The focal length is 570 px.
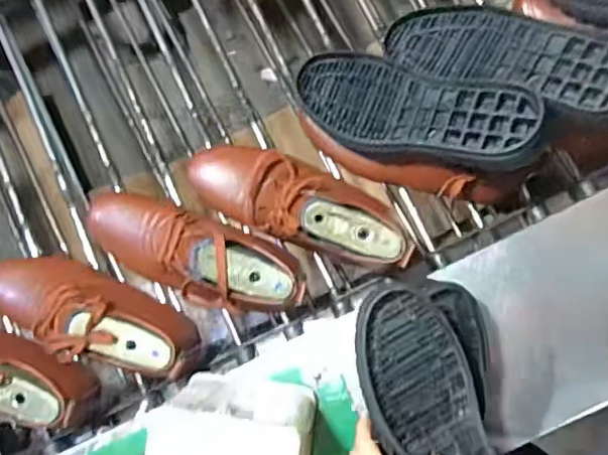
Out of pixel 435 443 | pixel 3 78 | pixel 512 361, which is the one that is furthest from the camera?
pixel 3 78

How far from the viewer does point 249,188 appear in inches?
26.19

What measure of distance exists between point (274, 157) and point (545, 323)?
14.37 inches

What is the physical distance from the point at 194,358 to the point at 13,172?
0.585m

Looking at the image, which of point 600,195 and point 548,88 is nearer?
point 548,88

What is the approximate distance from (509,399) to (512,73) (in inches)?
14.05

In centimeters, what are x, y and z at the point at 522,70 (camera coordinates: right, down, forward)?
(22.9, -16.4, 59.5)

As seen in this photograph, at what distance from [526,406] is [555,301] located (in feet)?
0.405

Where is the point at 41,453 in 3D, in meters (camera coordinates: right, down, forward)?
(-0.329, 0.284, 0.715)

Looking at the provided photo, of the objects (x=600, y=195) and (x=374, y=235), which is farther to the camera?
(x=600, y=195)

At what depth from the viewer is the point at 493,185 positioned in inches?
25.19

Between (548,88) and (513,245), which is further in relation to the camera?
(513,245)

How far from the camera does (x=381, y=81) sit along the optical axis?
648 mm

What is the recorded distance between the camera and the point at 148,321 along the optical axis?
0.648 meters

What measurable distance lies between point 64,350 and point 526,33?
0.602m

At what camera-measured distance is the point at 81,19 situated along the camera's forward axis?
1040 mm

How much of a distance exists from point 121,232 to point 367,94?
0.340 metres

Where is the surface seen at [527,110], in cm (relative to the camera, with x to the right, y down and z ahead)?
(21.8, -11.4, 55.4)

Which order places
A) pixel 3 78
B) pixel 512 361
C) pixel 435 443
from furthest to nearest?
pixel 3 78
pixel 512 361
pixel 435 443

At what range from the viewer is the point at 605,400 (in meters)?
0.647

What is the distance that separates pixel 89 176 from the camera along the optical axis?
4.483 ft

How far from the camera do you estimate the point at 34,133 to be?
3.613ft

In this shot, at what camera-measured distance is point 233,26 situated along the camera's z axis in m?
1.462
